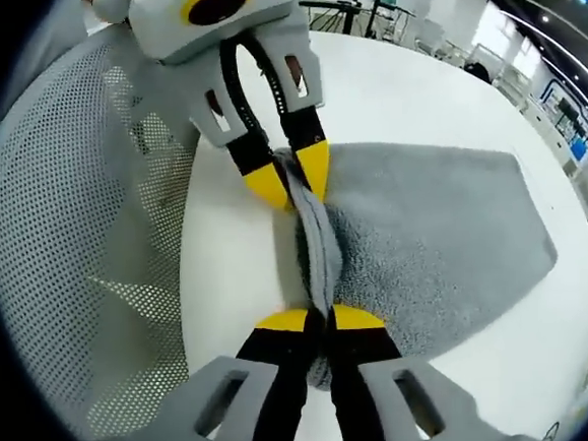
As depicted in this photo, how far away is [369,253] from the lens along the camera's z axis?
12.9 cm

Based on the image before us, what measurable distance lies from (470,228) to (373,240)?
0.09 meters

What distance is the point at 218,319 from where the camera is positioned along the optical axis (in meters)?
0.12

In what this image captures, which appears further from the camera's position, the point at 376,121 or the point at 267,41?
the point at 376,121

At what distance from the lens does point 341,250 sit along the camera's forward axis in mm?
133

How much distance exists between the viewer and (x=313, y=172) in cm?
13.7

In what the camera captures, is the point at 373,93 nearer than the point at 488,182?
No

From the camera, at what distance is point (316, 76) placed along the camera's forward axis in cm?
10.3

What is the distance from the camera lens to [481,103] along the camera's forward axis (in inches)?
13.94

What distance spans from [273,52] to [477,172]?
20.3 cm

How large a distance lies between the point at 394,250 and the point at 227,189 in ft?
0.44

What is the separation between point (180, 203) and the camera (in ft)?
0.54

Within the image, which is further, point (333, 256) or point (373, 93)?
point (373, 93)

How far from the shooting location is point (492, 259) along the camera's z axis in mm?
112

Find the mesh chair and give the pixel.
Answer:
(89, 229)

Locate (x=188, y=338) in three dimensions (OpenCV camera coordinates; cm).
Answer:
(-7.1, 7.7, 11.4)

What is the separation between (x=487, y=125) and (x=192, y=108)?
521 millimetres

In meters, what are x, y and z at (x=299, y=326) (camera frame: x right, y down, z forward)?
(0.001, 0.046, 0.085)
